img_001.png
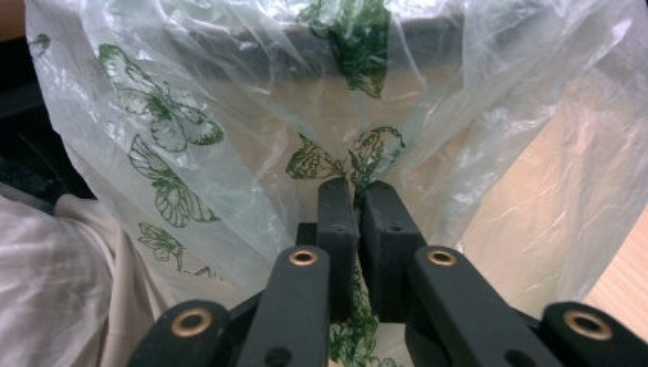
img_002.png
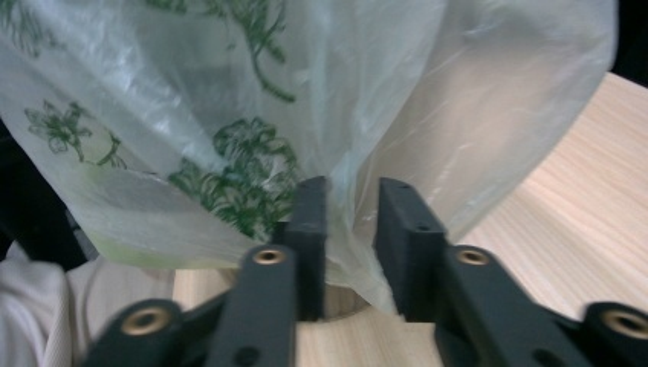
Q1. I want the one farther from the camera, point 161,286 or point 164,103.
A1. Point 161,286.

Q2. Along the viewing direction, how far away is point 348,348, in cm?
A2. Around 22.7cm.

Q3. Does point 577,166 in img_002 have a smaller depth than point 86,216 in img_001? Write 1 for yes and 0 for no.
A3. 1

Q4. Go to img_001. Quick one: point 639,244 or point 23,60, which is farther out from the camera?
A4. Point 23,60.

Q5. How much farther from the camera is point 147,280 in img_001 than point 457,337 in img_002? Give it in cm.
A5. 32.3cm.

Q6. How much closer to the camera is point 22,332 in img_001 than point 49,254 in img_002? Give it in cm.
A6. 11.6cm.

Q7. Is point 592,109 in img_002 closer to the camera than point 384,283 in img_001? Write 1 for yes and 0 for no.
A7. 0

